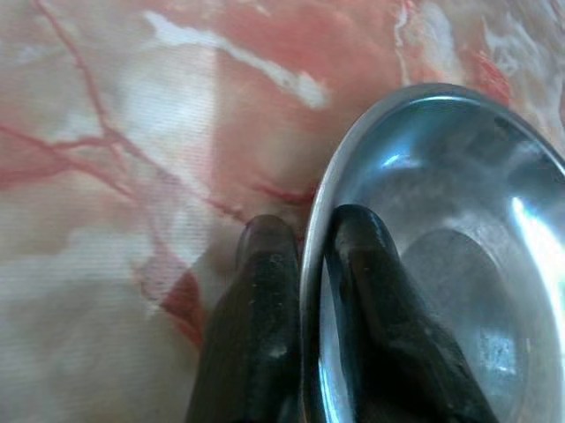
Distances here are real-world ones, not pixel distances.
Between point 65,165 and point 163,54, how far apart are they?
5.0cm

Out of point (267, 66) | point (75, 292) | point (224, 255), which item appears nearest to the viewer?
point (75, 292)

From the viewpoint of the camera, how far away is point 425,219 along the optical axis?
154mm

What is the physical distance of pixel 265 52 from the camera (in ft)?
0.465

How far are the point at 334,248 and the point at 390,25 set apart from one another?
0.525ft

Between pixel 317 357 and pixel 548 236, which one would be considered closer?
pixel 317 357

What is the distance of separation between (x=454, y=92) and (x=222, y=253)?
0.109 meters

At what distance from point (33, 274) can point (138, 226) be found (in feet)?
0.088

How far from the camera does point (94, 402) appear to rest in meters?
0.085

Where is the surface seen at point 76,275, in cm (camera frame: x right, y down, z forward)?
(-5.3, 1.6, 9.1)

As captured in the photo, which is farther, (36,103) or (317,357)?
(36,103)

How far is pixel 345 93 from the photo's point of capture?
156 millimetres

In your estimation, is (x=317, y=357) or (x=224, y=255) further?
(x=224, y=255)

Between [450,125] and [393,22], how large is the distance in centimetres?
8.1

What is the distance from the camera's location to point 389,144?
0.139 meters

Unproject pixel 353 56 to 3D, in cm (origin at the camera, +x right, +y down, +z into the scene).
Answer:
(3.2, -7.4, 16.7)

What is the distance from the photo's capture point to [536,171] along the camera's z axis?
0.552ft

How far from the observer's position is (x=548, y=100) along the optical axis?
26.6 cm

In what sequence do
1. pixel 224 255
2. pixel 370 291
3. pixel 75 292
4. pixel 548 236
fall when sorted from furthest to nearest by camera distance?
1. pixel 548 236
2. pixel 224 255
3. pixel 75 292
4. pixel 370 291

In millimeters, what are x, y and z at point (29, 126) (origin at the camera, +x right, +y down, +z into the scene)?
(-69, -23, 95)

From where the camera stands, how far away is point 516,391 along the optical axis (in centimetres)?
15.1

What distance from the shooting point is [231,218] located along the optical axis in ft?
0.379

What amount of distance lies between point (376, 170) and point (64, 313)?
112mm
